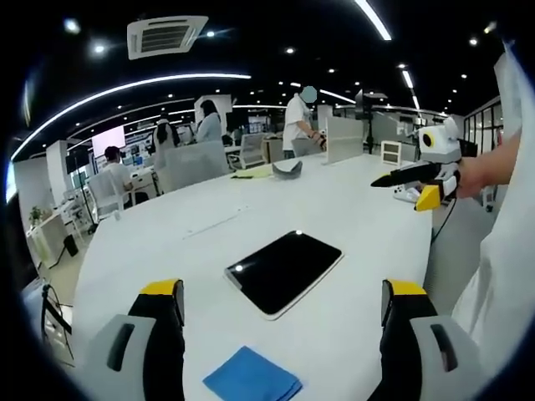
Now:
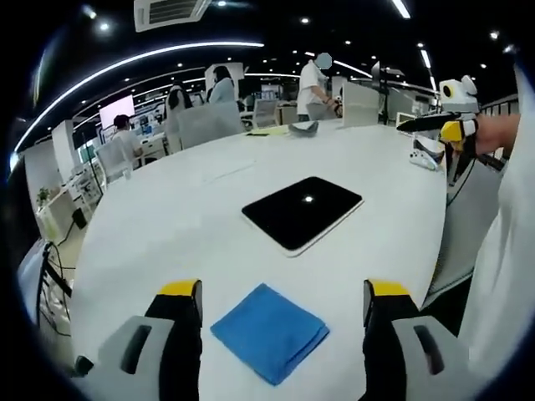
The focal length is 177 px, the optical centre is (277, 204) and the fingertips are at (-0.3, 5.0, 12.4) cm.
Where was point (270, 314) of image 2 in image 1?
[250, 371]
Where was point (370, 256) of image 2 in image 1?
[348, 313]
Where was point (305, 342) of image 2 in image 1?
[280, 395]
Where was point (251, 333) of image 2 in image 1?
[235, 386]
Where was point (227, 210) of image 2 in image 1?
[211, 269]
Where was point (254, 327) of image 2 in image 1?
[238, 381]
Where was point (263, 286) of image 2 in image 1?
[245, 348]
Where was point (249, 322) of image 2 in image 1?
[233, 378]
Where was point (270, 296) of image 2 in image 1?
[251, 356]
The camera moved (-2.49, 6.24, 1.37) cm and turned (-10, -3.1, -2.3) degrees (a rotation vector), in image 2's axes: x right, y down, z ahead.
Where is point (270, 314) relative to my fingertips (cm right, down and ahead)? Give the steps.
In image 1: (250, 371)
Lens distortion: too large to triangulate
Depth by eye ≈ 17.1 cm
Right of the camera ≈ -0.8 cm
Down from the camera ≈ 12.4 cm
Offset = (right, down, depth) - fingertips = (-0.8, 12.4, 17.1) - (-0.3, 5.0, 12.4) = (-0.5, 7.4, 4.7) cm
Between the fingers? no
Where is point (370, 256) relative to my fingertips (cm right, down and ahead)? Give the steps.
In image 1: (348, 313)
Lens distortion: too large to triangulate
Depth by eye ≈ 24.2 cm
Right of the camera ≈ 14.6 cm
Down from the camera ≈ 8.1 cm
Offset = (right, down, depth) - fingertips = (14.6, 8.1, 24.2) - (-0.3, 5.0, 12.4) = (14.9, 3.1, 11.8) cm
Between the fingers? no
